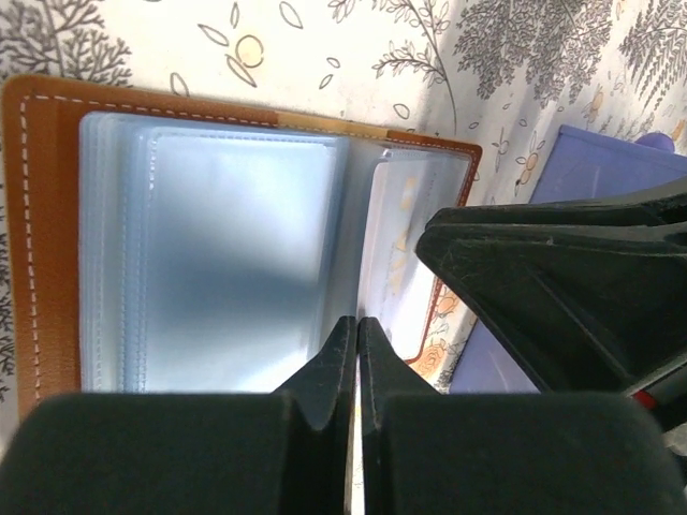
The camera's distance to pixel (630,72) is greater than its distance to pixel (308,26) by 13.7 cm.
Out of pixel (564,23) and pixel (164,194), closest to the camera is pixel (164,194).
The depth of pixel (160,310) is 11.8 cm.
The direct distance between pixel (11,336) and pixel (564,23) works out to 22.3 cm.
The straight-line distance between pixel (630,72) and pixel (578,314) is 19.1 cm.
Ranking pixel (11,336) and pixel (578,314) by depth, the farther comes out as pixel (578,314).
